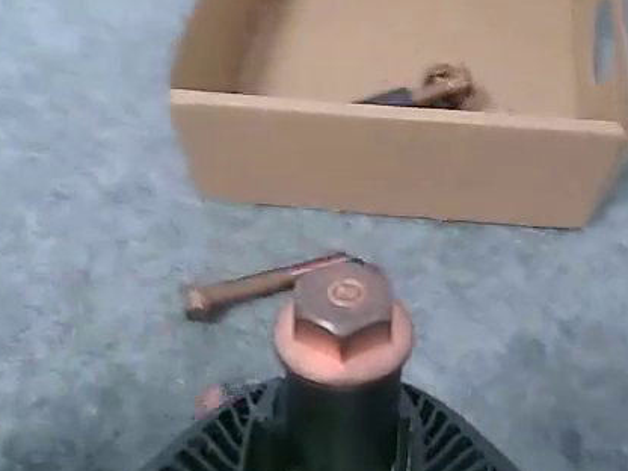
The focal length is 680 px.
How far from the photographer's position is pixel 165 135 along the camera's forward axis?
0.369 metres

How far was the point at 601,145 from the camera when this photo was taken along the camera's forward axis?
10.35 inches

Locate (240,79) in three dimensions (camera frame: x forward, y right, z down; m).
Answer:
(0.382, -0.039, -0.085)

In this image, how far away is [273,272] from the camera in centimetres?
30.2

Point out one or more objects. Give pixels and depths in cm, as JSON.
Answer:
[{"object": "copper bolt", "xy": [341, 322], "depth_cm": 10.4}, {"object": "black sleeve", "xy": [337, 458], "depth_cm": 11.6}]

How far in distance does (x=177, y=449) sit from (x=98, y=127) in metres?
0.301

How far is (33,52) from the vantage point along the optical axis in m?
0.415

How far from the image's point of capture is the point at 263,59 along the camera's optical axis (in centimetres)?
39.6

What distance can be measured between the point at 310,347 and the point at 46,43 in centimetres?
37.0

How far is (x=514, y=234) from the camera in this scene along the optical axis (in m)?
0.315

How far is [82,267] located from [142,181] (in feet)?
0.177

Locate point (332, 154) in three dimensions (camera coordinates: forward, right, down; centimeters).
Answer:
(29.6, 0.8, -3.5)

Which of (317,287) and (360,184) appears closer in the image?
(317,287)

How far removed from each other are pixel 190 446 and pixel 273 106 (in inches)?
7.67

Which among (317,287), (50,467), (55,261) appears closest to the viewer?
(317,287)

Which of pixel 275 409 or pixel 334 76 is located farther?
pixel 334 76

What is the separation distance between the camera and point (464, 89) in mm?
343

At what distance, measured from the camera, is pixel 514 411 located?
0.874ft
